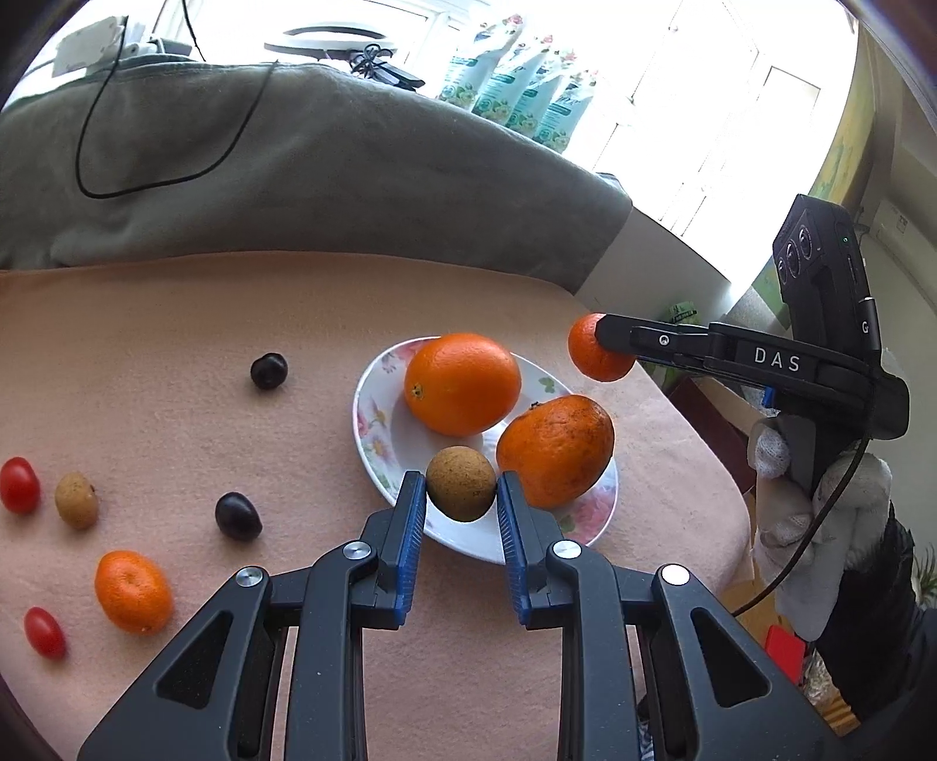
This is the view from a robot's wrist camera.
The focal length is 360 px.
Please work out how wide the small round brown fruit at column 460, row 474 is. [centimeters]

about 2.5cm

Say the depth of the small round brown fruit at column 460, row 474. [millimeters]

about 117mm

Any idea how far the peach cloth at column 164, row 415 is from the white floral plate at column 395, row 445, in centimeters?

about 14.7cm

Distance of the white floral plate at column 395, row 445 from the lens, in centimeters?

about 20.2cm

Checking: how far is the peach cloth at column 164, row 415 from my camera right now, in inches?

about 6.4in

